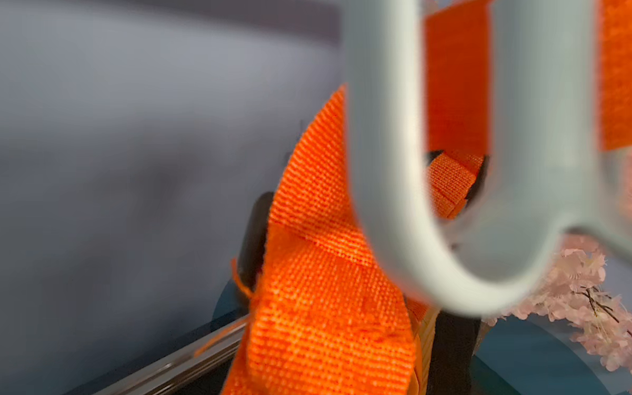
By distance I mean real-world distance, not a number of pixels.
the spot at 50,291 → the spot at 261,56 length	0.268 m
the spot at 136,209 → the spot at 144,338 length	0.181 m
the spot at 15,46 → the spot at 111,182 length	0.111 m
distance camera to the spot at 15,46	0.234 m
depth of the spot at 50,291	0.333 m
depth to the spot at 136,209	0.347 m
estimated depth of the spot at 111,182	0.318 m
